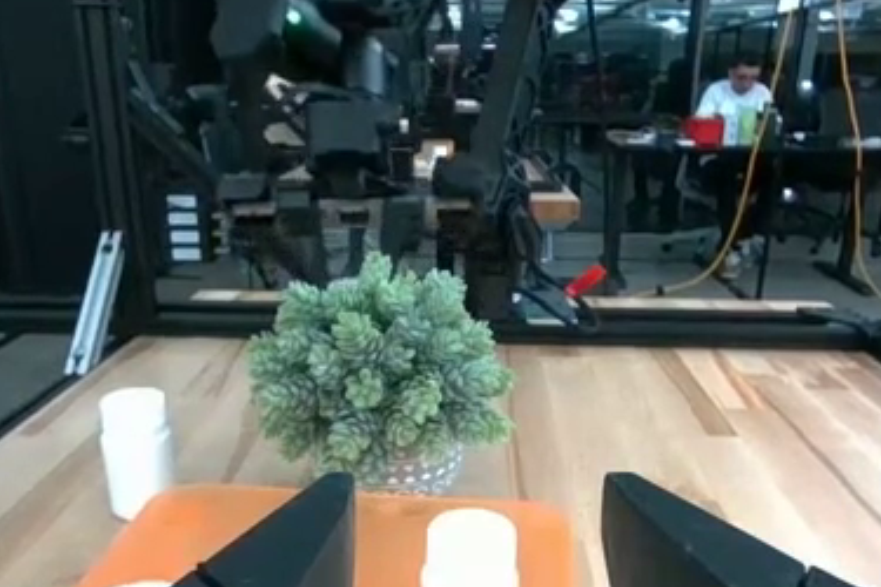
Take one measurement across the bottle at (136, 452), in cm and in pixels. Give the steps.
Actual size ≈ 3.8 cm
Opposite edges: (105, 458), (172, 447)
Size in the image = sqrt((172 - 105)^2 + (458 - 447)^2) = 68 px
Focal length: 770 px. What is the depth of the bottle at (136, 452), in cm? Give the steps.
Depth = focal length * actual size / size in the image = 770 * 3.8 / 68 = 43.0 cm
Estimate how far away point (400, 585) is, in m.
0.357
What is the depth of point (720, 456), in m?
0.531
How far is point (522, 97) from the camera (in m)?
0.707
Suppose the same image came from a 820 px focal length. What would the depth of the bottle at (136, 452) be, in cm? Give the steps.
Depth = focal length * actual size / size in the image = 820 * 3.8 / 68 = 45.8 cm
